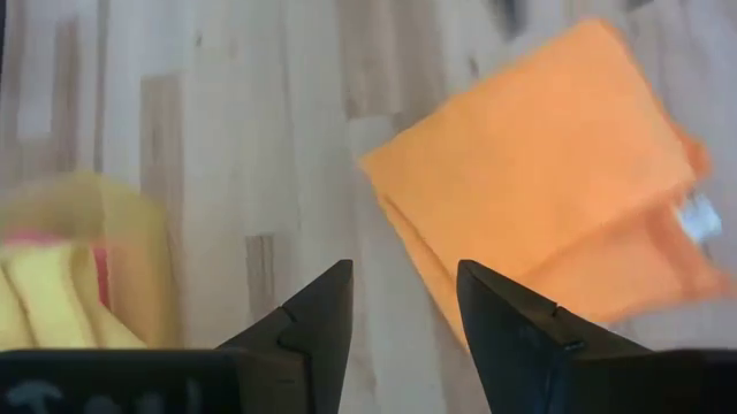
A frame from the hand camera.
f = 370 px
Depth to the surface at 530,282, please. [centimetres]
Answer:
25
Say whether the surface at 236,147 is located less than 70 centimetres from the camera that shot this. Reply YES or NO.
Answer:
YES
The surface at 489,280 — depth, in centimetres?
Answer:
9
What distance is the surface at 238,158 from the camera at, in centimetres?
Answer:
30
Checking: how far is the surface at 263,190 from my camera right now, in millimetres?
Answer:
291
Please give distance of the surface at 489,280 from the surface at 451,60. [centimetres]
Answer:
24
